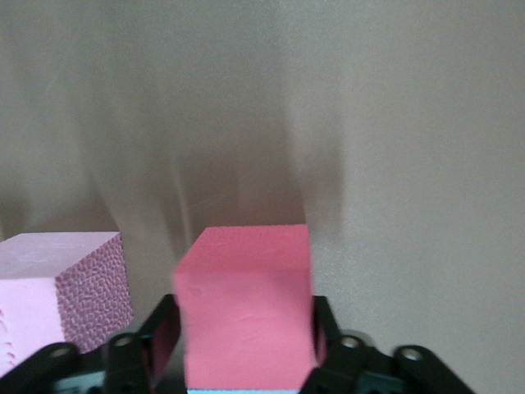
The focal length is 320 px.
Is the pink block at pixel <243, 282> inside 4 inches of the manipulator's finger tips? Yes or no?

Yes

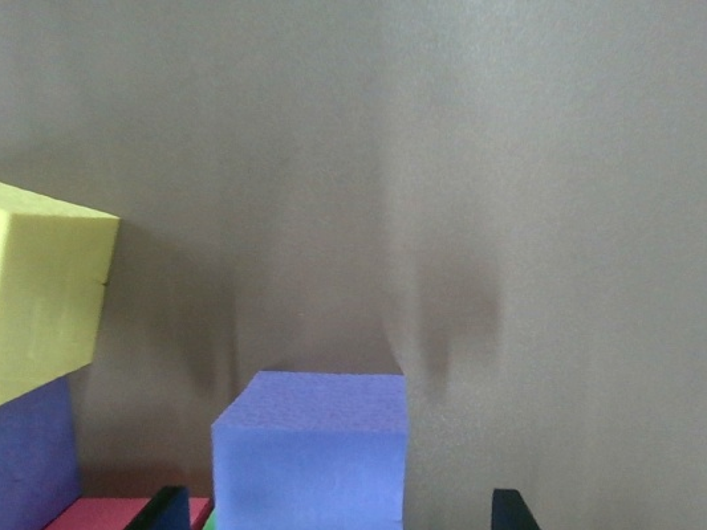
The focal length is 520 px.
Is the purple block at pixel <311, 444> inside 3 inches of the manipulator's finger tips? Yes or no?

Yes

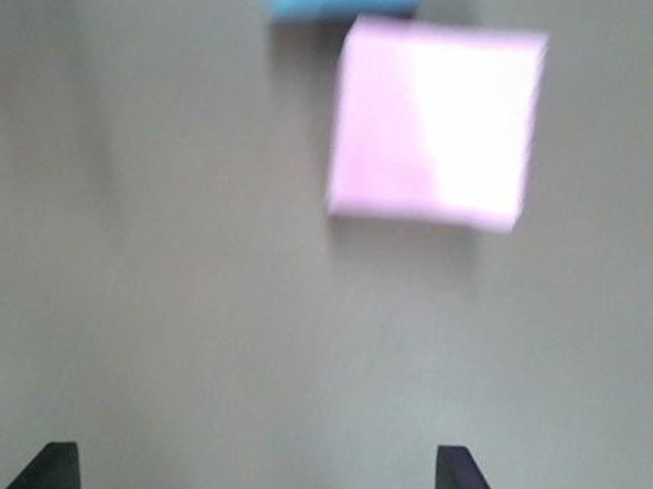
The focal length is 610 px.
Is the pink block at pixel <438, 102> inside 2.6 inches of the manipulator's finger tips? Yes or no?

No

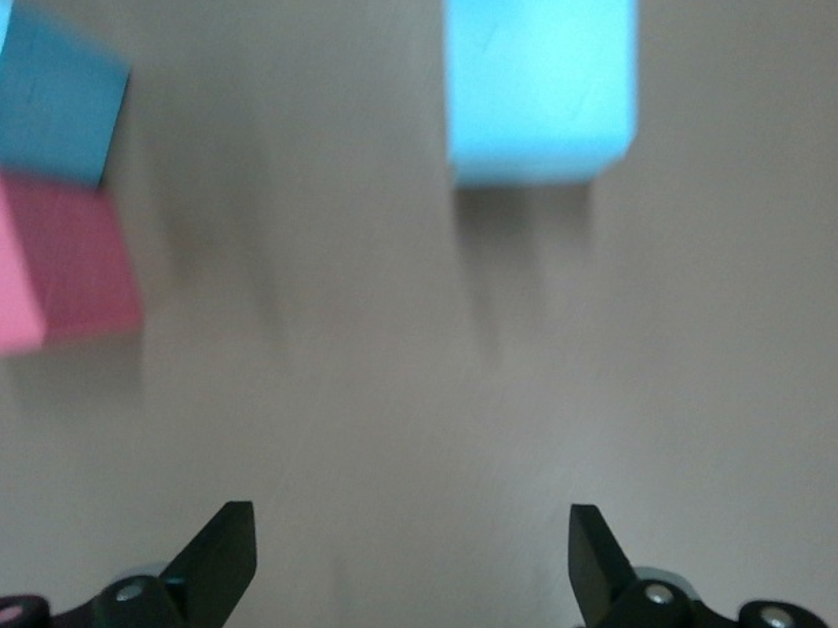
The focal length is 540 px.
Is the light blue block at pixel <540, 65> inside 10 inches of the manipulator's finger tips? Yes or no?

Yes

